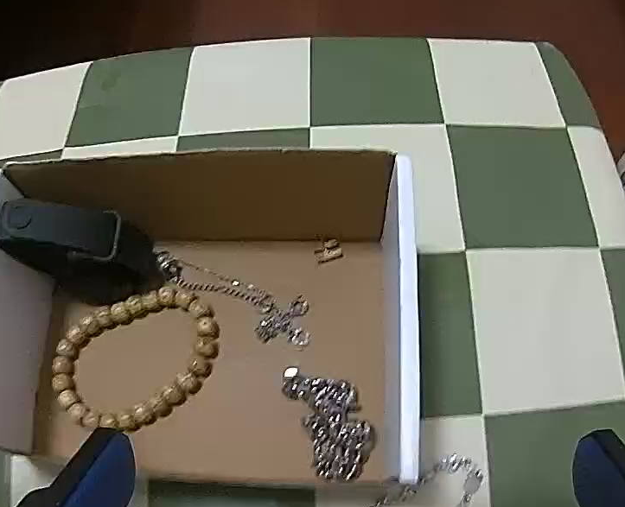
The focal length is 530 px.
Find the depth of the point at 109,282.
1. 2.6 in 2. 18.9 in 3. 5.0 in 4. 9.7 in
4.
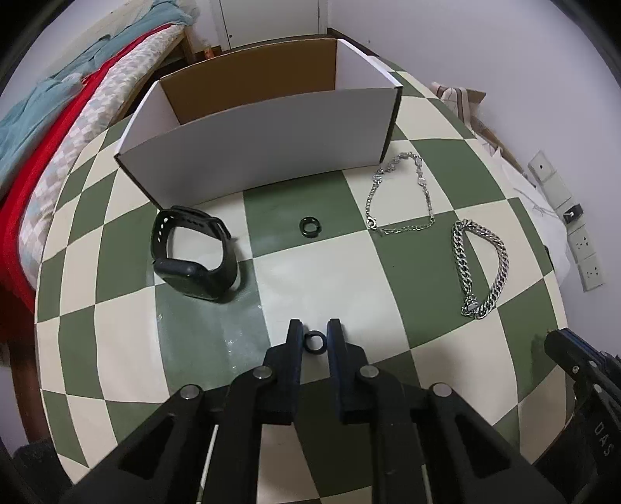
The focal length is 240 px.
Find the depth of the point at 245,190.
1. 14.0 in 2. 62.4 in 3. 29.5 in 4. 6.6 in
4.
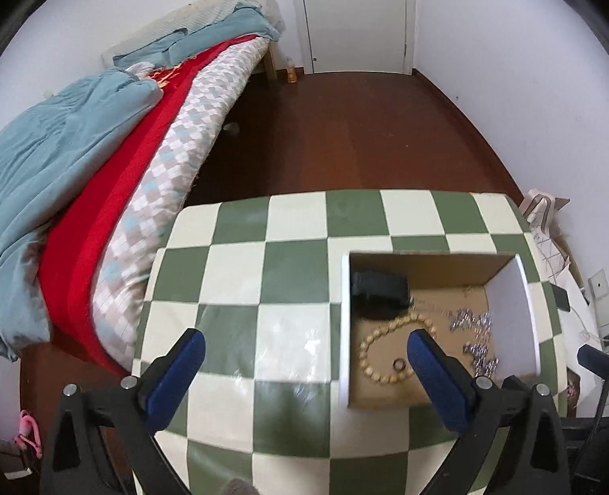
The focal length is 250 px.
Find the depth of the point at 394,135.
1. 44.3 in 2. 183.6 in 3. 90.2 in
1.
